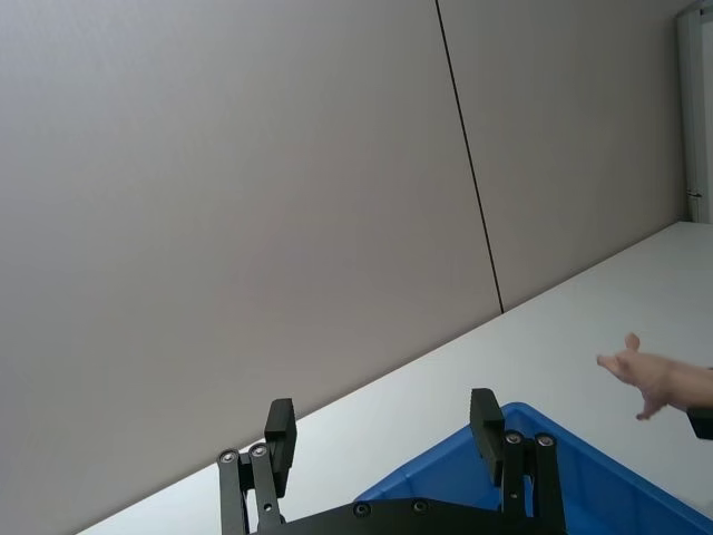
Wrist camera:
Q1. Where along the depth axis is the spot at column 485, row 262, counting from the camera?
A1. 0.662 meters.

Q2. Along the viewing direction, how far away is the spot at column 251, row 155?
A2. 0.505 meters.

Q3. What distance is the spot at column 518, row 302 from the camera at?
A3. 0.702 meters.

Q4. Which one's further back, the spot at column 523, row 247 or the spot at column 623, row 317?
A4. The spot at column 523, row 247.

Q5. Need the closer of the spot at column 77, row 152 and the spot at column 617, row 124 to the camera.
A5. The spot at column 77, row 152.

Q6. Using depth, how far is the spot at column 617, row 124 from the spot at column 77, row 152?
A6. 0.756 meters.

